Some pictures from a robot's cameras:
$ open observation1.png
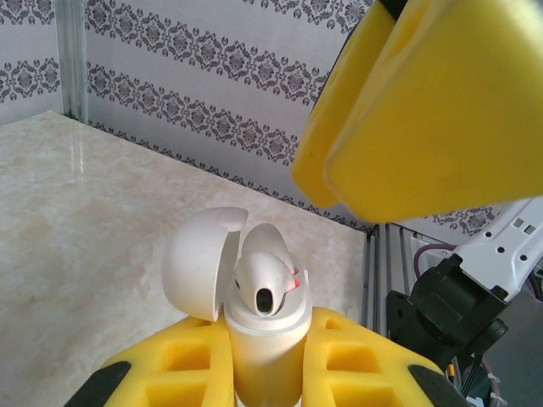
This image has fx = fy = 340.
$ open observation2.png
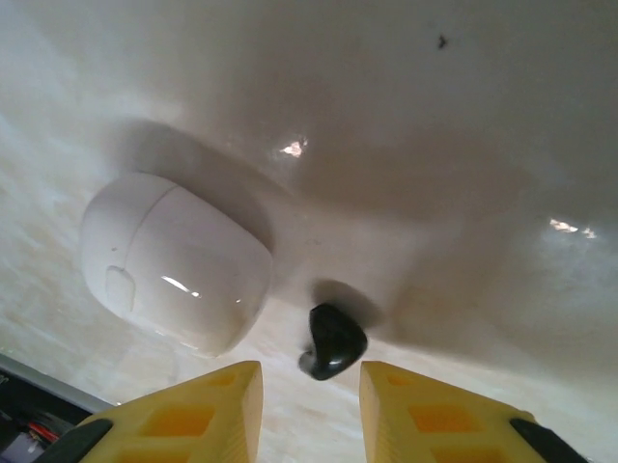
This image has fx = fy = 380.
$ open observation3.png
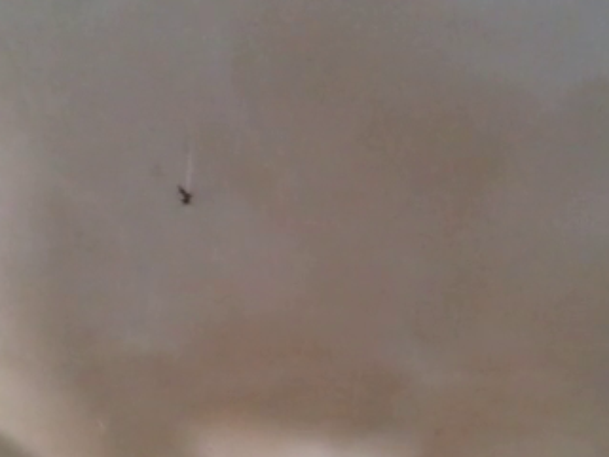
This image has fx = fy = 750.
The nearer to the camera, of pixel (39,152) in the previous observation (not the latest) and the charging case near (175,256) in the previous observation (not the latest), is the charging case near (175,256) in the previous observation (not the latest).
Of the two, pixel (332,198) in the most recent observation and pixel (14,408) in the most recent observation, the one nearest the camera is pixel (332,198) in the most recent observation.
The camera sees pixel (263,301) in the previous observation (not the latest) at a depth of 0.090 m.
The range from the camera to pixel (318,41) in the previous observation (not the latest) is 0.060 m.
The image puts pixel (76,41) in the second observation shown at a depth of 0.076 m.
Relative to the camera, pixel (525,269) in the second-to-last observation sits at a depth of 0.072 m.
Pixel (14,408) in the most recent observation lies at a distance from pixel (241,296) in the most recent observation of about 0.035 m.
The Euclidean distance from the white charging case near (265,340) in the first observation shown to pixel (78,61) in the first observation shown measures 0.831 m.
